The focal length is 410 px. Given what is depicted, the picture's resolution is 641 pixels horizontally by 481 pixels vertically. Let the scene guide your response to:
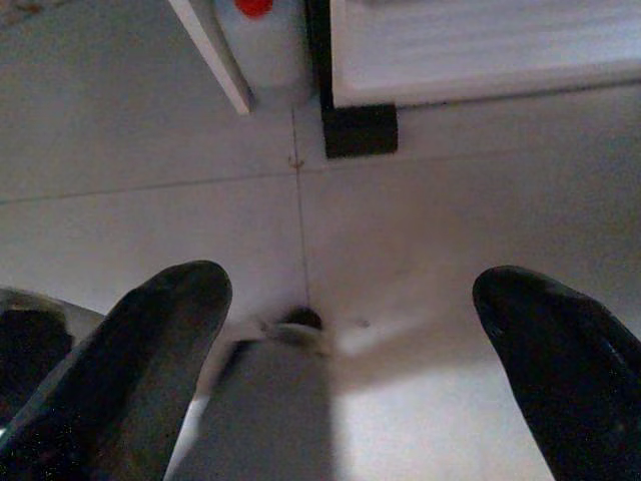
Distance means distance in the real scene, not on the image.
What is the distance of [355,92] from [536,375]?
55.8cm

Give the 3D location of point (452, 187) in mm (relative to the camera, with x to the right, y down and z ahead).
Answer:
(196, -74, 604)

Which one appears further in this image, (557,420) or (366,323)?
(366,323)

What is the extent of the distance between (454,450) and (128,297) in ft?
2.091

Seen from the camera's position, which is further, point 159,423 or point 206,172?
point 206,172

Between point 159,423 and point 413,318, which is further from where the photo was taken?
point 413,318

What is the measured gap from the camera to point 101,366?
0.206 feet

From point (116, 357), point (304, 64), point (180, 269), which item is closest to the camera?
point (116, 357)

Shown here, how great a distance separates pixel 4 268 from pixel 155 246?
24.3cm

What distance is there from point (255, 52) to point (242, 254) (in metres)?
0.285

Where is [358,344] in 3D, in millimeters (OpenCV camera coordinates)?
(54, 158, 601)

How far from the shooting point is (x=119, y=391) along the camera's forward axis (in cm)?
6.0

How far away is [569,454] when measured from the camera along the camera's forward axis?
6.9 cm

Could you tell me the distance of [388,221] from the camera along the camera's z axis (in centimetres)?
60.7

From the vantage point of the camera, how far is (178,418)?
0.077m

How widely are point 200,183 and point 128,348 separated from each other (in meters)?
0.585

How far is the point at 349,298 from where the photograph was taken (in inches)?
23.78

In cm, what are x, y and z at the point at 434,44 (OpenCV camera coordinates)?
(15.5, -26.6, 55.4)

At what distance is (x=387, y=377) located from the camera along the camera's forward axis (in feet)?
1.958

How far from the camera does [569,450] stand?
0.069 metres

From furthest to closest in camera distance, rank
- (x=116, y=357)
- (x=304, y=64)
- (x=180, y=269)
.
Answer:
(x=304, y=64)
(x=180, y=269)
(x=116, y=357)

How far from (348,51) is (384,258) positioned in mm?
293

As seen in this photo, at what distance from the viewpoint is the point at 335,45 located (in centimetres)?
50.5
